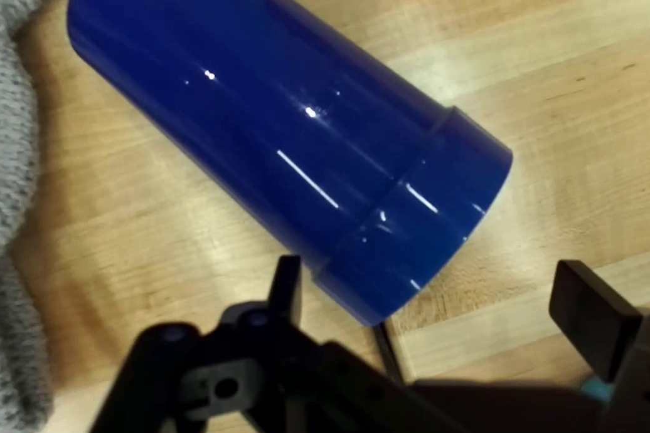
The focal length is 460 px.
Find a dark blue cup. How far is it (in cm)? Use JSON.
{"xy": [282, 138], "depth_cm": 15.2}
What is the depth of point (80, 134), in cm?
21.8
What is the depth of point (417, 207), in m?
0.144
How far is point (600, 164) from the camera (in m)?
0.232
